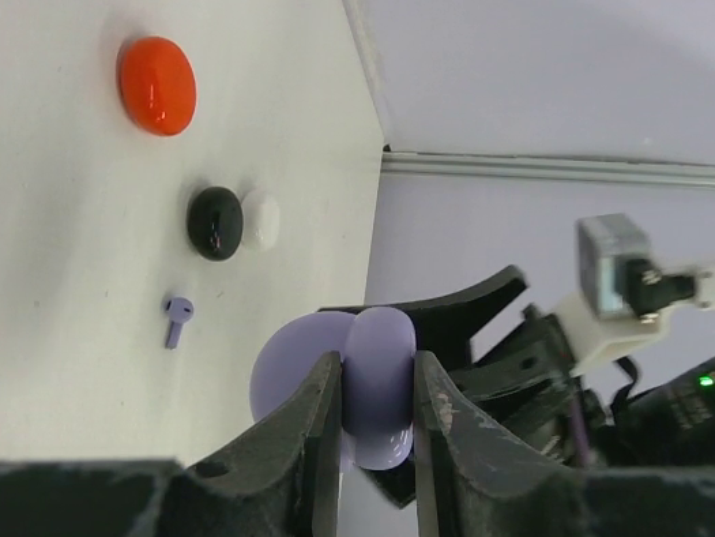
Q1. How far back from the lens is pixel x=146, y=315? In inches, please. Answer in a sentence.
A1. Pixel x=146, y=315 lies at roughly 12.1 in from the camera.

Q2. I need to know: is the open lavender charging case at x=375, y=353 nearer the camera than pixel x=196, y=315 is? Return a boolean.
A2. True

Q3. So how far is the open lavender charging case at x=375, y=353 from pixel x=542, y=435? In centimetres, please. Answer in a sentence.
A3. Measured point to point, the open lavender charging case at x=375, y=353 and pixel x=542, y=435 are 14.1 cm apart.

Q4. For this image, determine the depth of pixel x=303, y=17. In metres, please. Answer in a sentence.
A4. Pixel x=303, y=17 lies at roughly 0.515 m from the camera.

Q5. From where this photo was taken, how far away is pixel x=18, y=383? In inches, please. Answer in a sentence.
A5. Pixel x=18, y=383 appears at a camera distance of 8.8 in.

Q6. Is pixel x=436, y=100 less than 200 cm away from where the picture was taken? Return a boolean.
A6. True

